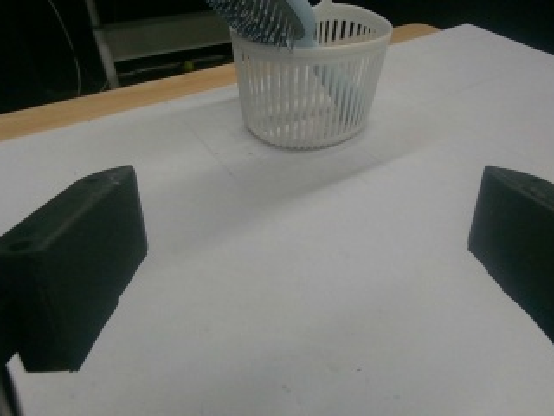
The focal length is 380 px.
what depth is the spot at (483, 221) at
~3.5 inches
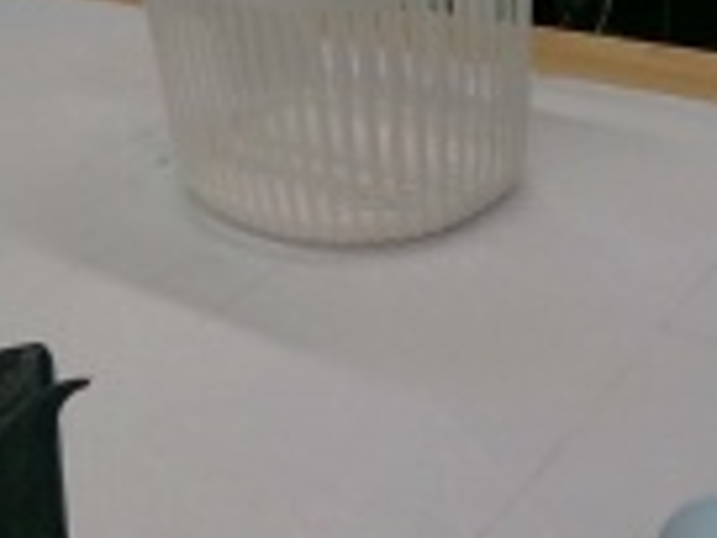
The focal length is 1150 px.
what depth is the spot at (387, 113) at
~13.6 inches
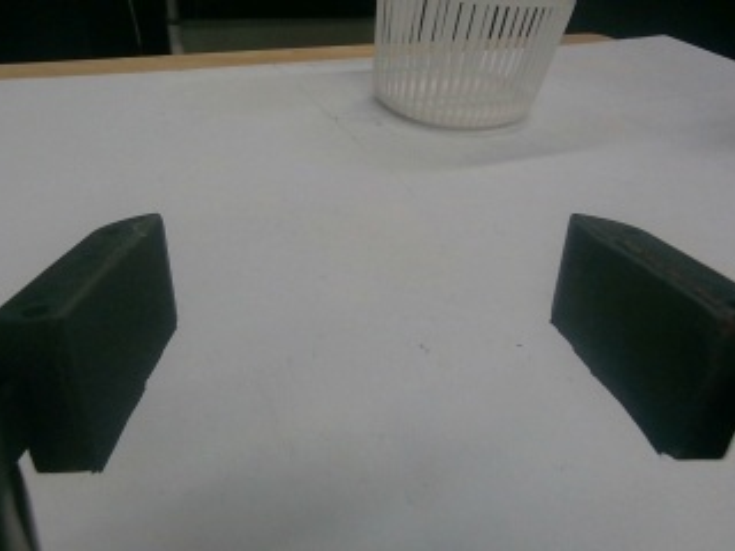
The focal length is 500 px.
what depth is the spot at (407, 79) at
~13.4 inches
